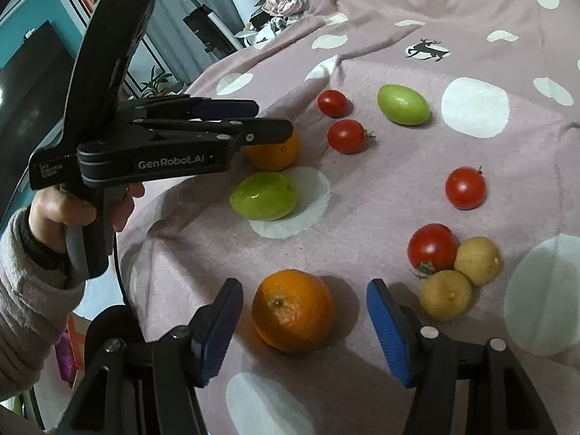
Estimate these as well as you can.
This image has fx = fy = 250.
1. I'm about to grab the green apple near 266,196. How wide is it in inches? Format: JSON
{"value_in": 1.4}
